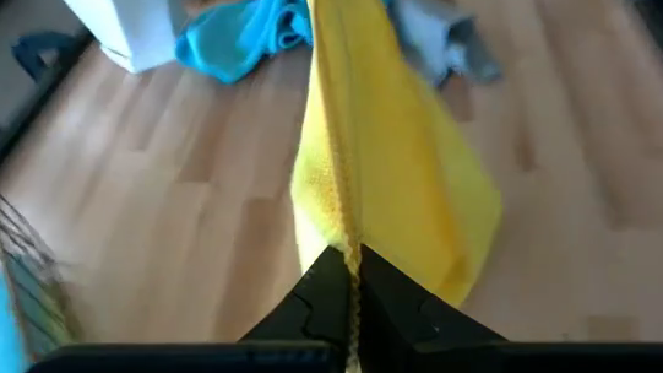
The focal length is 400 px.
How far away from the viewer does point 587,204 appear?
332 mm

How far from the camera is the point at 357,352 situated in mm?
90

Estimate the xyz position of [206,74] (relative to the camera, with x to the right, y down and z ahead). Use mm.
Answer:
(-164, -146, 514)

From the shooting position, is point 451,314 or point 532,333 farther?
point 532,333

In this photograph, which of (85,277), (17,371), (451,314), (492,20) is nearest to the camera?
(451,314)

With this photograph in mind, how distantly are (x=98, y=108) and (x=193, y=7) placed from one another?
234 mm

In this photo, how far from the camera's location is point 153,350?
0.034 metres

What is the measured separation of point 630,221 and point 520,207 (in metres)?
0.080

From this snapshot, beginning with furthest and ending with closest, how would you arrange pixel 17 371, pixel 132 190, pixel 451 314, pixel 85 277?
pixel 132 190
pixel 85 277
pixel 17 371
pixel 451 314

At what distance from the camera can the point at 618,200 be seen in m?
0.330

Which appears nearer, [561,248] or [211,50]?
[561,248]

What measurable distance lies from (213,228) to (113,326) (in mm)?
116

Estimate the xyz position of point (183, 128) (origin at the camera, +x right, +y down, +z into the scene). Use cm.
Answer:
(-17.4, -6.8, 45.8)

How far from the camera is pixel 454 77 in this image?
444 mm

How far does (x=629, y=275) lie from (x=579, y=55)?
0.837 ft

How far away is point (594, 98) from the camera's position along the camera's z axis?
398mm

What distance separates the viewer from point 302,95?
1.524 ft

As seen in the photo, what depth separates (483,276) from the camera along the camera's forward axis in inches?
12.10

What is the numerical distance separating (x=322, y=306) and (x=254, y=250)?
0.948 ft

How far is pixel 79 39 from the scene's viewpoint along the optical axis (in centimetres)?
58.6

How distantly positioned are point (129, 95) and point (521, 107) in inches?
18.52

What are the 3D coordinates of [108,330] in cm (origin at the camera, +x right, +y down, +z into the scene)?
(-18.6, 12.0, 31.9)

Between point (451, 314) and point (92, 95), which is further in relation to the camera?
point (92, 95)
